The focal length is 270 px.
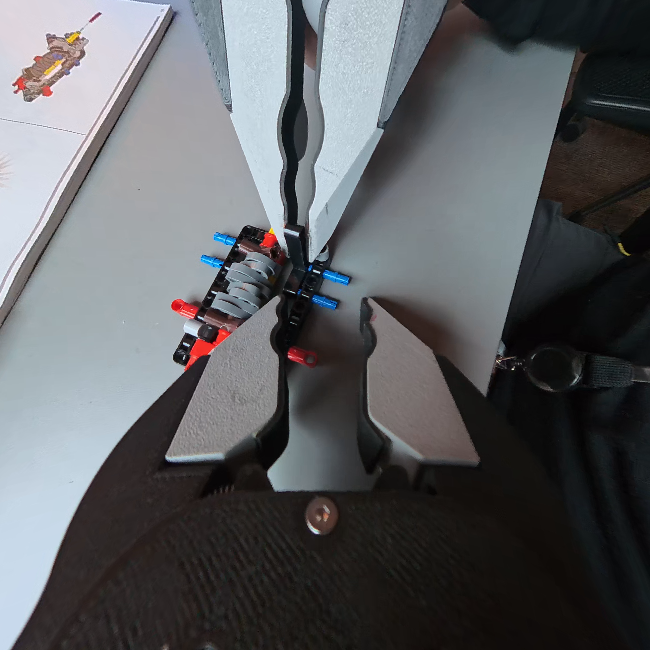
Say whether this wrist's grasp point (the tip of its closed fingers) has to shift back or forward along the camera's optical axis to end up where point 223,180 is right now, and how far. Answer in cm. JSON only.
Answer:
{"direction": "forward", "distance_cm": 2.8}

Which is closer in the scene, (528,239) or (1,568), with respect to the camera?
(1,568)

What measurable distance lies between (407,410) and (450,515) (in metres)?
0.027

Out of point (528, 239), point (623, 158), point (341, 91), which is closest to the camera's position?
point (341, 91)

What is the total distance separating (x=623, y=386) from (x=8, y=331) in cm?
33.9

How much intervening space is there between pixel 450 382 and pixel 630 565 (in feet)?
0.461

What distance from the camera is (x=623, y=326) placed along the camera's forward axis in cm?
16.0

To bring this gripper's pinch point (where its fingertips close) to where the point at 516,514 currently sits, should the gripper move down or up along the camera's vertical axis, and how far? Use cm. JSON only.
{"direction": "down", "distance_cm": 5.2}

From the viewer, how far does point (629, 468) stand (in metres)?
0.128

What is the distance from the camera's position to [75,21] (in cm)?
21.9

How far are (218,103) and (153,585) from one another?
0.258 meters

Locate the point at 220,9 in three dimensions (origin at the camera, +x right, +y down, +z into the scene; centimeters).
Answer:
(-3.6, -11.1, 9.6)

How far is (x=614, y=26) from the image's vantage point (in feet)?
0.574

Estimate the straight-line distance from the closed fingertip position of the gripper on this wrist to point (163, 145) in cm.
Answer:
16.3

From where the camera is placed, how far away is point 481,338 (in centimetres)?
14.7

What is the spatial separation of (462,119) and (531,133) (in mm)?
44

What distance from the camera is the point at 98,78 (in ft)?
0.663

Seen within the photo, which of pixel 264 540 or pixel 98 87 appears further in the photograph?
pixel 98 87

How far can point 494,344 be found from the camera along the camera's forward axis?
0.478 feet

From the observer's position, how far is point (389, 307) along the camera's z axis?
154 mm

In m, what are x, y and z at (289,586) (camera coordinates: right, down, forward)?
(-0.005, 0.040, 0.042)

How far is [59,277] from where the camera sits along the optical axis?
17.0 cm

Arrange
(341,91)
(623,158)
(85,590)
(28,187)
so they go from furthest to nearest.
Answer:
(623,158)
(28,187)
(341,91)
(85,590)

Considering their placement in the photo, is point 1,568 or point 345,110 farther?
point 1,568

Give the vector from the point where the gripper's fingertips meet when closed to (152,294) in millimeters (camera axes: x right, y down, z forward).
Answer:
(-103, -3, 12)

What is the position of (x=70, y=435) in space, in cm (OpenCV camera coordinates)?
(-13.7, 5.9, 14.7)

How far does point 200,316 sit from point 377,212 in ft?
0.393
